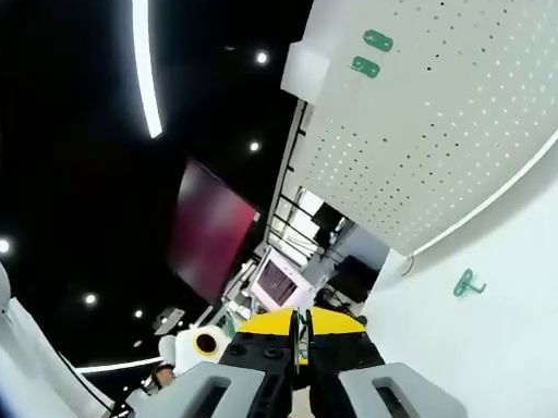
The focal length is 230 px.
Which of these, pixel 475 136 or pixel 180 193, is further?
pixel 180 193

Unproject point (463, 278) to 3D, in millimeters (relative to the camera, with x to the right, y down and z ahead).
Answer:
(260, 103, 239)

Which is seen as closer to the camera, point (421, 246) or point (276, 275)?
point (421, 246)

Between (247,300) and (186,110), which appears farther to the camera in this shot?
(247,300)

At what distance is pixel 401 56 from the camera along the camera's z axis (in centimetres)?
24.0

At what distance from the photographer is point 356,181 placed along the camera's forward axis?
463mm

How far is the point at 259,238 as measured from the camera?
6755mm

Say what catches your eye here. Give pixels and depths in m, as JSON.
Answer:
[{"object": "pegboard", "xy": [462, 96], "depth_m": 0.218}, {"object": "loose hook", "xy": [466, 282], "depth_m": 0.235}]

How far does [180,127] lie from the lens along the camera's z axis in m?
2.60

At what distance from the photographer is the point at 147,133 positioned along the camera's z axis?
1667mm

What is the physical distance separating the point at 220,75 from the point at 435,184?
9.410 feet

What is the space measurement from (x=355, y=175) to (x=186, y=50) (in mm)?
2476

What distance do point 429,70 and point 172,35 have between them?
2484 mm

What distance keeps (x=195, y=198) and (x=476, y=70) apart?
0.89 meters

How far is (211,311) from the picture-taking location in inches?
225.68

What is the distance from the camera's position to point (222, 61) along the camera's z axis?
2.33 metres

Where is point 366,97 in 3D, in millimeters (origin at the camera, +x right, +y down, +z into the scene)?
(140, -183, 324)

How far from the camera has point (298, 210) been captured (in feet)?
18.09
